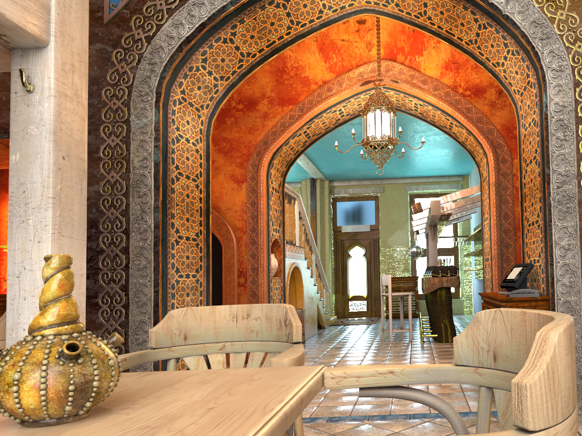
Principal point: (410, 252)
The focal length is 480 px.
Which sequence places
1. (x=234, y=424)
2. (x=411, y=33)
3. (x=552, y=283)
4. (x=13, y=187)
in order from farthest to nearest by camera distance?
(x=411, y=33)
(x=552, y=283)
(x=13, y=187)
(x=234, y=424)

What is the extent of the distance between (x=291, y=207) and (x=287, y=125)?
7.67 feet

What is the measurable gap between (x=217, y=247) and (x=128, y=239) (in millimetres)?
4093

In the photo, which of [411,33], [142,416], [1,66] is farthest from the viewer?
[411,33]

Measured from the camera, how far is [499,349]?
4.25 feet

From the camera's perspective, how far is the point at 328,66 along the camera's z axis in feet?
25.1

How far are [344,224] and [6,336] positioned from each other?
1342 centimetres

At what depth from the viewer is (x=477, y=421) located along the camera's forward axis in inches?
52.8

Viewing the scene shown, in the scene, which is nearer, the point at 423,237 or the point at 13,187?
the point at 13,187

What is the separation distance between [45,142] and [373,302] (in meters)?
13.3

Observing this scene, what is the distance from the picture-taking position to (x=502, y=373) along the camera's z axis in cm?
129

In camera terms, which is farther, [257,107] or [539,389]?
[257,107]

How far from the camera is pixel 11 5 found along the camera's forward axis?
7.07 feet

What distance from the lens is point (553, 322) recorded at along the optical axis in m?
0.91

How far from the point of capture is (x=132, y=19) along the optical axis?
15.0ft

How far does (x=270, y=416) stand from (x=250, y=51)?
5.28m

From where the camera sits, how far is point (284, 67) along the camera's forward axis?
7650 millimetres

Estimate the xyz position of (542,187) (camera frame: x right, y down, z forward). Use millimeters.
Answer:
(1267, -623, 4589)

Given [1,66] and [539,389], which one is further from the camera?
[1,66]

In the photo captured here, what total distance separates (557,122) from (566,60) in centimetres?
58

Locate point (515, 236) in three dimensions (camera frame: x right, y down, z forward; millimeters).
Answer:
(1696, -255, 7618)

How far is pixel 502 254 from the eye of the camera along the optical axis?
7.59 meters

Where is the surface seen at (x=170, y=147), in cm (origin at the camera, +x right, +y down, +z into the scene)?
(-233, -103, 471)
